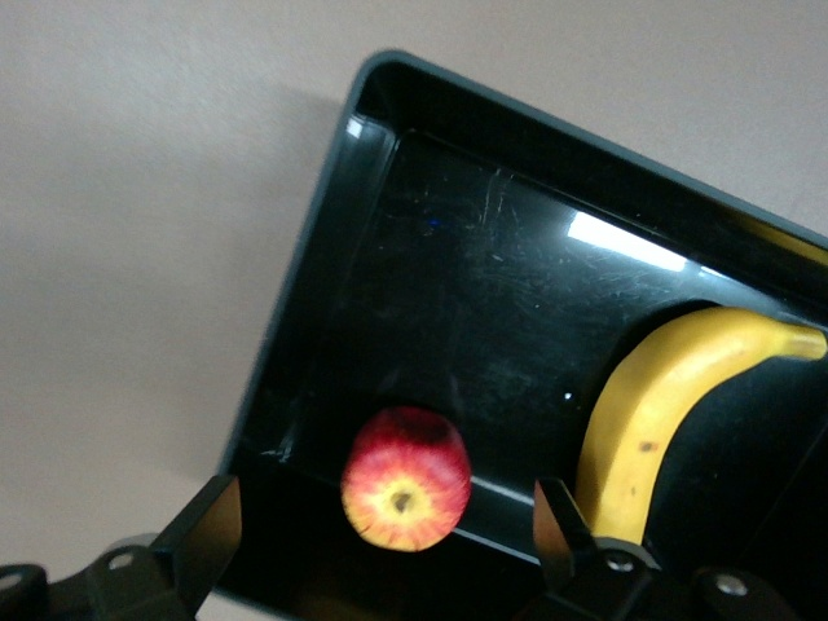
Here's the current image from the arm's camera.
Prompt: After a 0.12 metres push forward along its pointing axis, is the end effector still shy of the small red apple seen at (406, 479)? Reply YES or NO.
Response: NO

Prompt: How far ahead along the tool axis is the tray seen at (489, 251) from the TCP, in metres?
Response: 0.129 metres forward.

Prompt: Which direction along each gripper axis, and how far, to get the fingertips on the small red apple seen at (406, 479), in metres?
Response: Using the gripper's own axes, the move from the fingertips to the small red apple seen at (406, 479) is 0.005 metres right, 0.026 metres down and 0.083 metres forward.

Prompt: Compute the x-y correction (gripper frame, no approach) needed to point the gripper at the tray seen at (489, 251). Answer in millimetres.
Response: In the gripper's own frame, pointing the fingers straight at the tray seen at (489, 251) calls for a shift of 51 millimetres right and 88 millimetres up.

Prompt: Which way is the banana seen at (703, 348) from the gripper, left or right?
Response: Looks like right.

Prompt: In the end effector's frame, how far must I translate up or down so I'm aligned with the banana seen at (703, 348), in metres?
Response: The up/down offset of the banana seen at (703, 348) from the tool axis, in the gripper frame, is 0.036 metres up.

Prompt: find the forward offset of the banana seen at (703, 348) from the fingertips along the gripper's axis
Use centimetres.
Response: Roughly 10.1 centimetres ahead of the tips.

